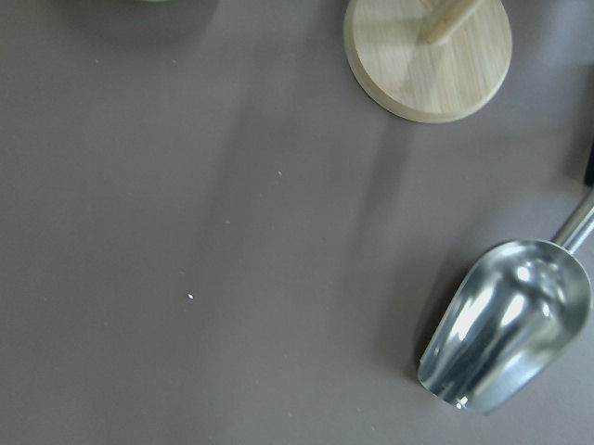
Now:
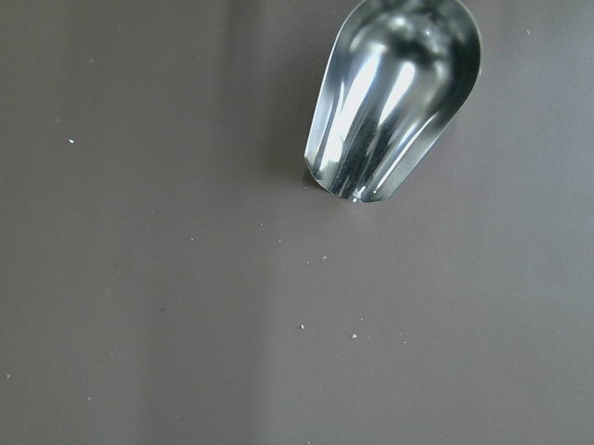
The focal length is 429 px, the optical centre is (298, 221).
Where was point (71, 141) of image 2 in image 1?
[191, 296]
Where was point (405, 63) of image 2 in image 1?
[518, 294]
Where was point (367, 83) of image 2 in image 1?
[483, 305]
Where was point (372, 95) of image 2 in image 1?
[485, 316]
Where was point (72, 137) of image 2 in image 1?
[192, 293]
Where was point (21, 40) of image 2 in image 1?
[161, 185]
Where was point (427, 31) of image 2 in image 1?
[543, 275]
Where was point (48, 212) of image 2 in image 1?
[151, 364]
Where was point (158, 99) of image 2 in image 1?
[284, 271]
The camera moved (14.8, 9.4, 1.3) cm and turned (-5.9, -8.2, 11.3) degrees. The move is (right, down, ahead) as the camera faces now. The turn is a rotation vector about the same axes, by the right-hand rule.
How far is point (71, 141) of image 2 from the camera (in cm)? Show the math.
Same point in image 1: (191, 296)
Lens distortion: small
With the camera's turn undone = (191, 296) rotated by (5.9, 8.2, -11.3) degrees = (267, 263)
Disparity in x = 267 - 71 = 196 px
Pixels from centre = 267 - 298 = -31 px
Depth = (focal length · move right - pixels from centre · move ahead) / disparity = (429 · 14.8 - (-31) · 1.3) / 196 = (6349.2 - (-40.3)) / 196 = 6389.5 / 196 = 32.6 cm
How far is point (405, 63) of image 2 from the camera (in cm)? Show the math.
Same point in image 1: (518, 294)
Lens distortion: small
With the camera's turn undone = (518, 294) rotated by (5.9, 8.2, -11.3) degrees = (607, 200)
Disparity in x = 607 - 405 = 202 px
Pixels from centre = 607 - 298 = 309 px
Depth = (focal length · move right - pixels from centre · move ahead) / disparity = (429 · 14.8 - 309 · 1.3) / 202 = (6349.2 - 401.7) / 202 = 5947.5 / 202 = 29.4 cm
